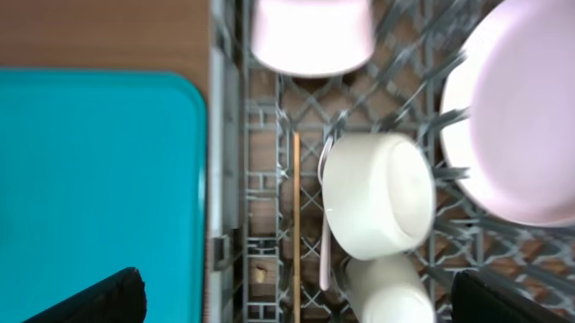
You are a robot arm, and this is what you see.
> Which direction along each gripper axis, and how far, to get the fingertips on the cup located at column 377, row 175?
6.1 cm right; 3.9 cm down; 15.5 cm forward
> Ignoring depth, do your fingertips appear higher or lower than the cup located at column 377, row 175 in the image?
lower
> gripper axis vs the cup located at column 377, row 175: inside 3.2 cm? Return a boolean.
false
